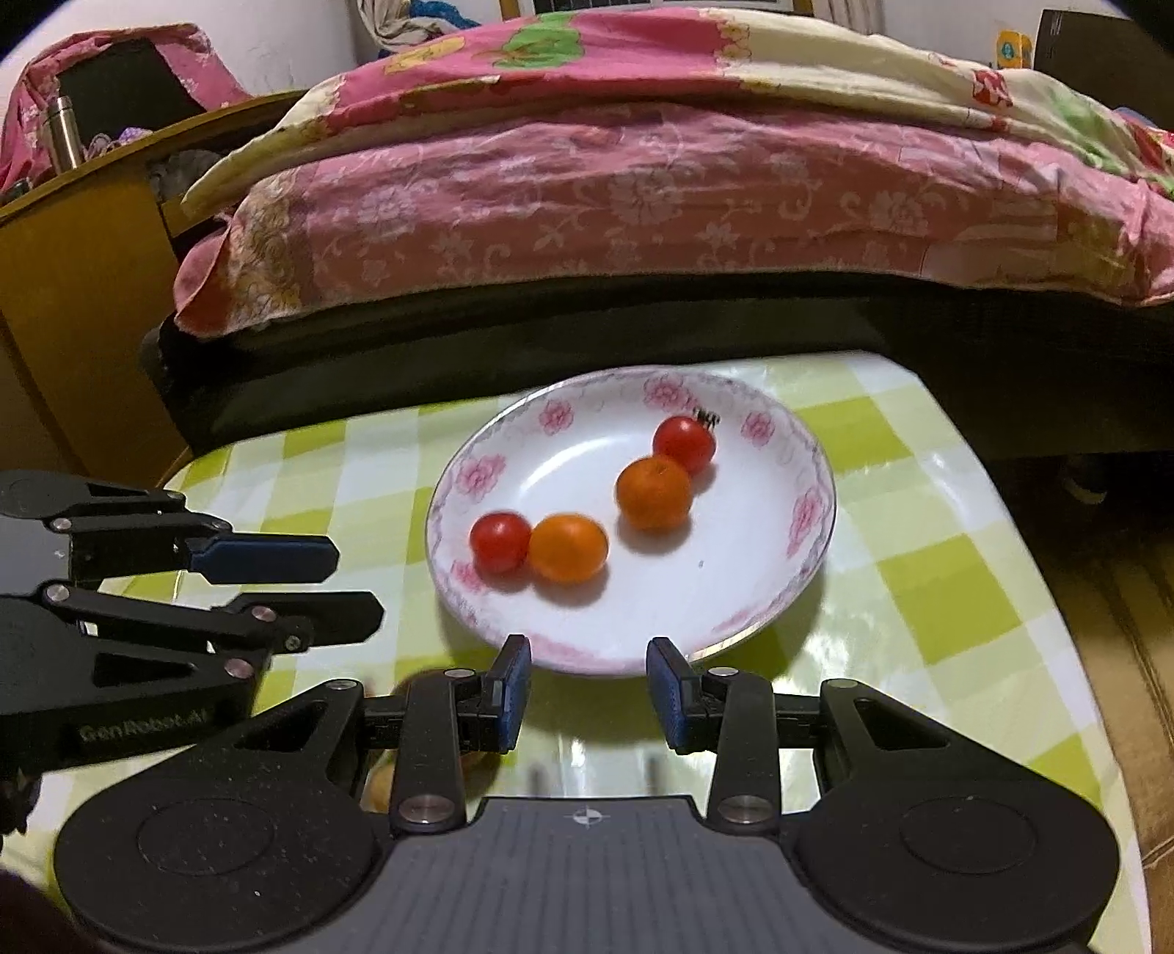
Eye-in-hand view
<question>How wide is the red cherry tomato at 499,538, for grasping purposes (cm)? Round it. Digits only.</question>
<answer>3</answer>
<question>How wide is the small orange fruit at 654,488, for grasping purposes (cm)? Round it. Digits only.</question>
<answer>3</answer>
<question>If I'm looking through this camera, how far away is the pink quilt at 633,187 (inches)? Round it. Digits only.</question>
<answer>11</answer>
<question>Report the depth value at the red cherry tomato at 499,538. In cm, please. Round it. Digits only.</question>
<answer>23</answer>
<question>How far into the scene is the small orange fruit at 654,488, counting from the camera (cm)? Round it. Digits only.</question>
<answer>24</answer>
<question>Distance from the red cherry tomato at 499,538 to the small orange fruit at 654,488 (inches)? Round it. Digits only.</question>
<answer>3</answer>
